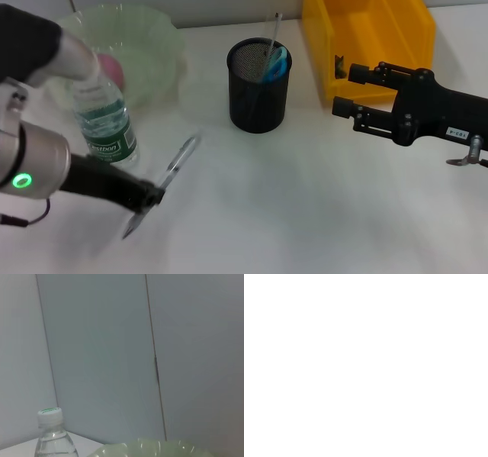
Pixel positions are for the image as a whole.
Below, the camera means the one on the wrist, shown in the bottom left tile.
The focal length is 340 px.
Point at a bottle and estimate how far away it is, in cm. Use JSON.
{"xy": [54, 455], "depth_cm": 41.7}
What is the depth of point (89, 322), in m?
0.78
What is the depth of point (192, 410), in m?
0.58
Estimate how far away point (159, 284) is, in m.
0.59
